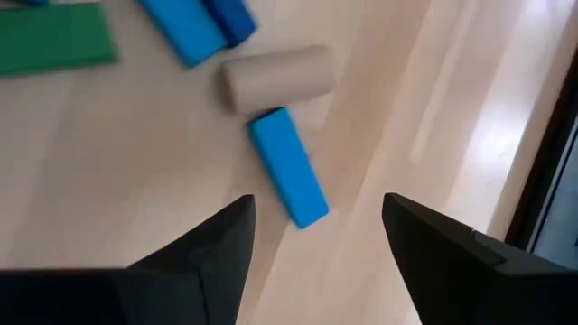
* **closest between the plain wood cylinder located at [277, 76] and the spot at pixel [556, 27]:** The plain wood cylinder located at [277, 76]
* **more distant of the spot at pixel [536, 225] / the spot at pixel [293, 290]:** The spot at pixel [536, 225]
* **the blue bar located at [288, 167] depth from viewpoint:** 18.0 centimeters
* **the spot at pixel [265, 78] z distance from camera:** 15.3 centimeters
* **the spot at pixel [324, 144] depth estimate:** 20.2 centimeters
* **camera-to-spot at pixel [353, 294] distance:** 23.0 centimeters
* **line length the spot at pixel [324, 144] to the spot at pixel [353, 294]:** 12.3 centimeters
